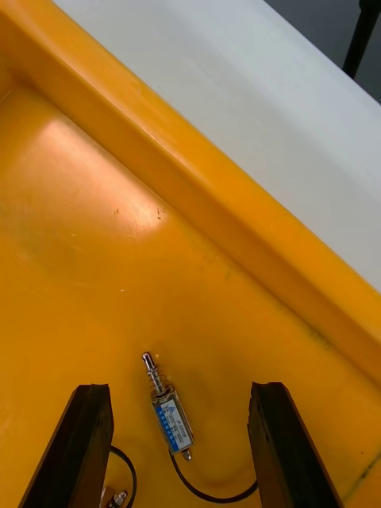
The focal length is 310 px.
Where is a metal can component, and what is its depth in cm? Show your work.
Position in the image: (174, 424)
Opposite edges: (145, 352), (188, 460)
Apparent size = √((188 - 145)² + (460 - 352)²) = 116 px
True size ≈ 6.3 cm
Distance = focal length · true size / apparent size = 310 · 6.3 / 116 = 16.8 cm
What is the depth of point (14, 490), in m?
0.170
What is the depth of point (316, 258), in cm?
12.7
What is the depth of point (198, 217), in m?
0.163
